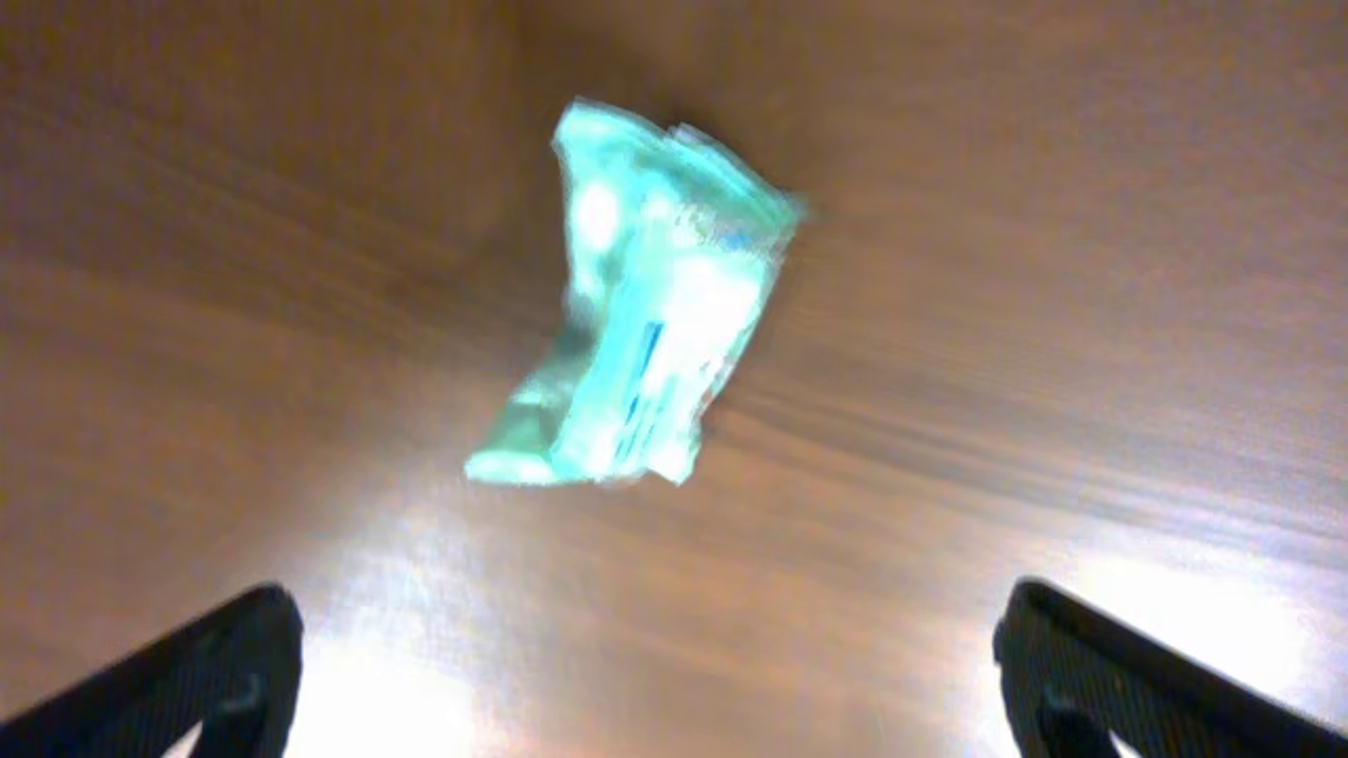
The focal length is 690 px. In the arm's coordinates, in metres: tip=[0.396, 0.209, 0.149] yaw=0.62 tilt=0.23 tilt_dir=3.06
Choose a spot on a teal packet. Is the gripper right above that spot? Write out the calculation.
Teal packet: at (641, 306)
Going straight down, the gripper lands at: (752, 346)
Offset right in the picture ≈ -0.030 m
Offset up in the picture ≈ 0.021 m
Picture right, in the arm's axes = (cos(yaw), sin(yaw)) = (cos(0.62), sin(0.62)) = (0.814, 0.581)
Picture up, in the arm's axes = (-sin(yaw), cos(yaw)) = (-0.581, 0.814)
Move = offset right × picture right + offset up × picture up = -0.030 × (0.814, 0.581) + 0.021 × (-0.581, 0.814) = (-0.037, 0.000) m
Goal = tip + move = (0.396, 0.209) + (-0.037, 0.000) = (0.359, 0.209) m
Length of the move = √((-0.037)² + 0.000²) = 0.037 m
Lined up (within 0.02 m)? 0.037 ≥ 0.02, so no
